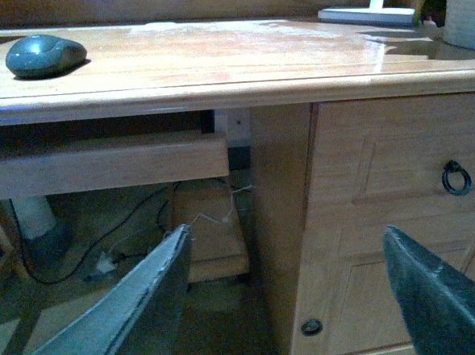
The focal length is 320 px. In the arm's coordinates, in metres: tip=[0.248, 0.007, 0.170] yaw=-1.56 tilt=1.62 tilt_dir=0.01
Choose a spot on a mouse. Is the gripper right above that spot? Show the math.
Mouse: at (43, 55)
Spot straight below the gripper: (283, 284)
Error right in the image ≈ -0.218 m
Error up in the image ≈ 0.246 m
Image right, in the arm's axes = (cos(yaw), sin(yaw)) = (cos(-1.56), sin(-1.56)) = (0.011, -1.000)
Image up, in the arm's axes = (-sin(yaw), cos(yaw)) = (1.000, 0.011)
Move = error right × image right + error up × image up = -0.218 × (0.011, -1.000) + 0.246 × (1.000, 0.011) = (0.244, 0.221) m
New position = tip + move = (0.248, 0.007) + (0.244, 0.221) = (0.492, 0.228) m
Length of the move = √(0.244² + 0.221²) = 0.329 m
Lined up (within 0.02 m)? 0.329 ≥ 0.02, so no
